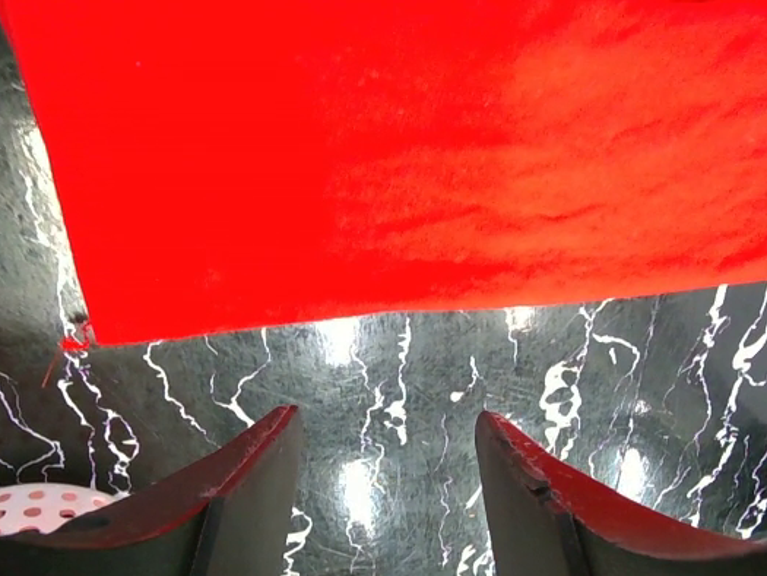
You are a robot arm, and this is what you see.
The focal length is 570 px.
To grasp the red cloth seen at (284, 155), the jaws have to slide left.
The gripper's remaining advance to be level with the red cloth is 10 cm.
